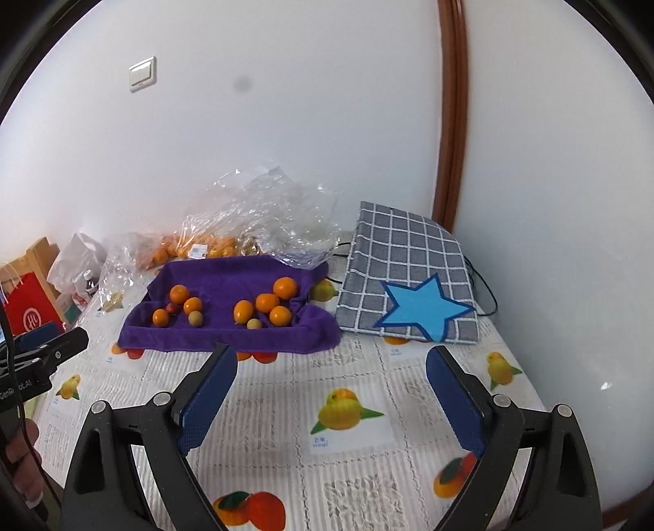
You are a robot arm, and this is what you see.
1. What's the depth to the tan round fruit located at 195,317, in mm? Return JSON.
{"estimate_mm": 372}
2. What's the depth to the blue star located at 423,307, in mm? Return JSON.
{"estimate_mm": 395}
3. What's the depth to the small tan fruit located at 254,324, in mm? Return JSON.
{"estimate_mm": 370}
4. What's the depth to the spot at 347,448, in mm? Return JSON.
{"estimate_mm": 236}
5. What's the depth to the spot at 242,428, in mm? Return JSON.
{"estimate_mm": 251}
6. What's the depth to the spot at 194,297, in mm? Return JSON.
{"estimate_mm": 401}
